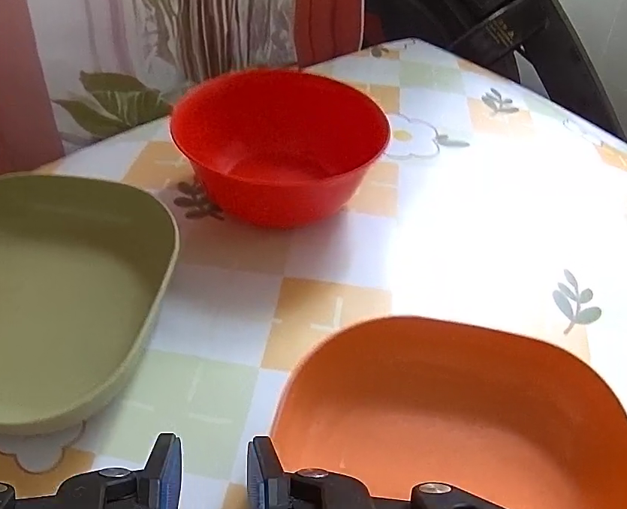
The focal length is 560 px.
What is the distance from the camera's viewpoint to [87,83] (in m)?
0.459

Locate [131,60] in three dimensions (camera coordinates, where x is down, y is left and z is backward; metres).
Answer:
(-0.184, 0.162, -0.483)

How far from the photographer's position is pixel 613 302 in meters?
0.297

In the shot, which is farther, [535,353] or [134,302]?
[134,302]

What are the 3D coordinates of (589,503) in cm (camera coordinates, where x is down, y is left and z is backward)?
(8.9, -11.0, -18.2)

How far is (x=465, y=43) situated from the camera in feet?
2.153

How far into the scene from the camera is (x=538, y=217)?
0.341 m

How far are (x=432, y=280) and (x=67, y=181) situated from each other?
0.200 meters

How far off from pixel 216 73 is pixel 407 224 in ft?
1.087

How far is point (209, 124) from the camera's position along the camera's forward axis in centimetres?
32.0

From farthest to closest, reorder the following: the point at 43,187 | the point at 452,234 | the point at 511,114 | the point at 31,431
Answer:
the point at 511,114
the point at 452,234
the point at 43,187
the point at 31,431

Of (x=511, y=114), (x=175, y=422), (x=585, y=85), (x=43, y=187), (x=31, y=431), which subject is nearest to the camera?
(x=31, y=431)

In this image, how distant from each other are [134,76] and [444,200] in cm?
31.7

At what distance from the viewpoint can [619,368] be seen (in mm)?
265

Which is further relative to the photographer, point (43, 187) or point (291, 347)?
point (43, 187)

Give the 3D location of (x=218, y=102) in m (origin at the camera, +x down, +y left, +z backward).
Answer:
(-0.091, 0.054, -0.323)

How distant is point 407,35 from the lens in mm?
731

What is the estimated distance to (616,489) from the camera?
0.174 m

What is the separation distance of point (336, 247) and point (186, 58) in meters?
0.324

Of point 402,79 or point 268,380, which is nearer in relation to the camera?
point 268,380

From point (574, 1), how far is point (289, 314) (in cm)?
85.1

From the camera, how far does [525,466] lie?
199mm

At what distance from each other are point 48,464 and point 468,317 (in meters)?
0.208
